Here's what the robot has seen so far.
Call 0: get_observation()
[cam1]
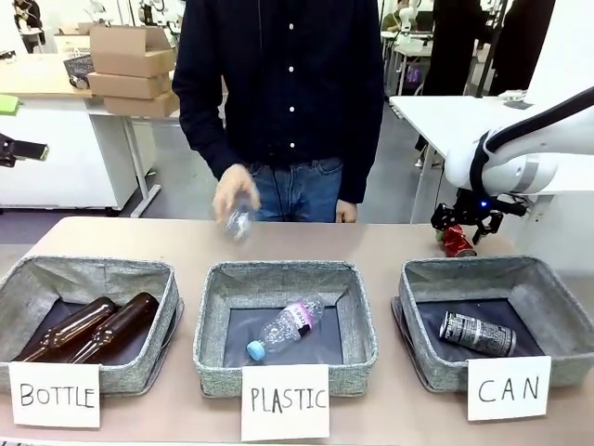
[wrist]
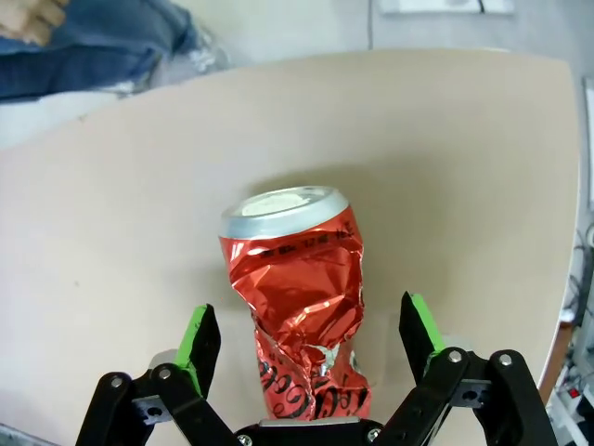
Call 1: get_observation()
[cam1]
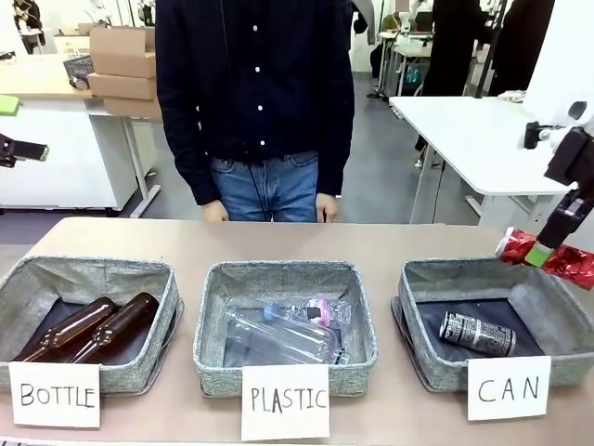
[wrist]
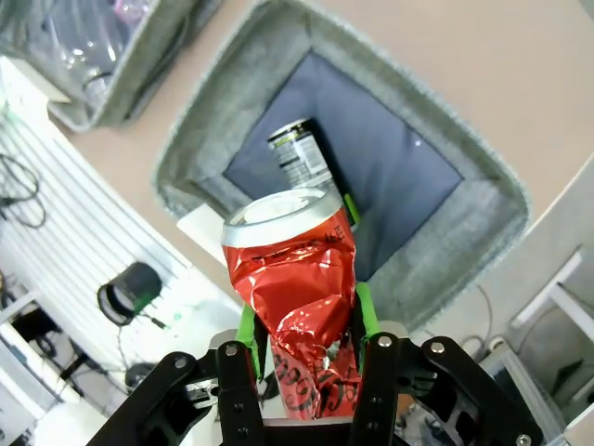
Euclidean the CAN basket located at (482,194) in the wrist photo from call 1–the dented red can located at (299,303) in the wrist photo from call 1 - 260 mm
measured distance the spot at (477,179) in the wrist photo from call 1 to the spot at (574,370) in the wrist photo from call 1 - 1782 mm
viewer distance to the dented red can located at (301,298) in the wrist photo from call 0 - 117 mm
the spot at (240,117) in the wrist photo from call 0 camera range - 143 mm
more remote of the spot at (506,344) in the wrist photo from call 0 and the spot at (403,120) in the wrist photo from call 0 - the spot at (506,344) in the wrist photo from call 0
